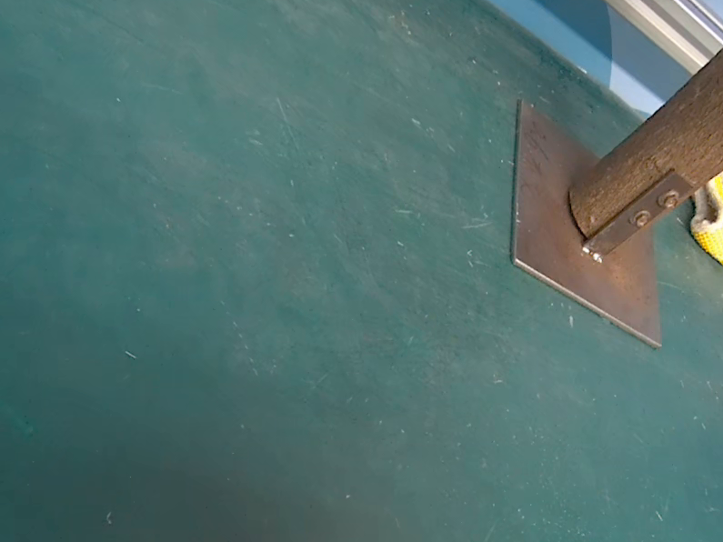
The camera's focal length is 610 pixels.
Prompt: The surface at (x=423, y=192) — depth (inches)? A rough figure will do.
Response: That's 15 inches.

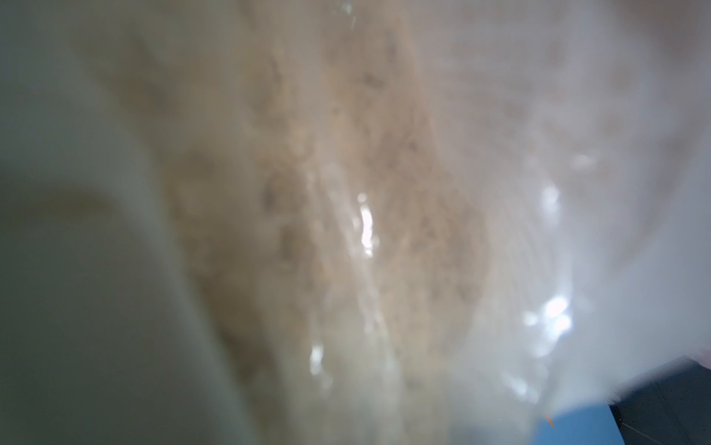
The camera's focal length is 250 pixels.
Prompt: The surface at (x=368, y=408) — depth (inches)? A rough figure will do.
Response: That's 5 inches.

